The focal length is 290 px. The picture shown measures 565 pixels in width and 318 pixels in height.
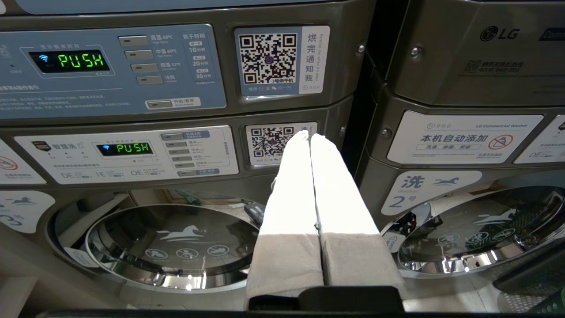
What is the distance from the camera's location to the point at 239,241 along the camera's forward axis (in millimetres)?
684

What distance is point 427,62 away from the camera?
1.130ft

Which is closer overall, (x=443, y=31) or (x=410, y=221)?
(x=443, y=31)

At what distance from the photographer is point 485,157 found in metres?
0.46

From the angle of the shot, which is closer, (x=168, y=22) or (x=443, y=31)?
(x=168, y=22)

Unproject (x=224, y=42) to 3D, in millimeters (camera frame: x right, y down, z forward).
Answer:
(-61, -122, 297)

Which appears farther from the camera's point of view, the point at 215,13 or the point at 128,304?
the point at 128,304

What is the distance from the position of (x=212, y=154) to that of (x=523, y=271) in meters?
1.21

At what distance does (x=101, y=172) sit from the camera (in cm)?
42.8

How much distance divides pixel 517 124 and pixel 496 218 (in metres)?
0.37

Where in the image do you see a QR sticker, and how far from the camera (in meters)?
(270, 142), 0.424 meters

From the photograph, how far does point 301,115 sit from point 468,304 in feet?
3.97

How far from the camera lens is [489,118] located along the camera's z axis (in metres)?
0.40

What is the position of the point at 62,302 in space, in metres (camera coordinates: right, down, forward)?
(-0.744, 0.475, 0.964)

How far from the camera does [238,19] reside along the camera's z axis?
0.28 meters

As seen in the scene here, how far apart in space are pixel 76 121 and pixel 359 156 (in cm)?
43.8

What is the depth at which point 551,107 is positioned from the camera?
389 mm

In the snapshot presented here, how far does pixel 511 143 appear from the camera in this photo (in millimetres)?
439
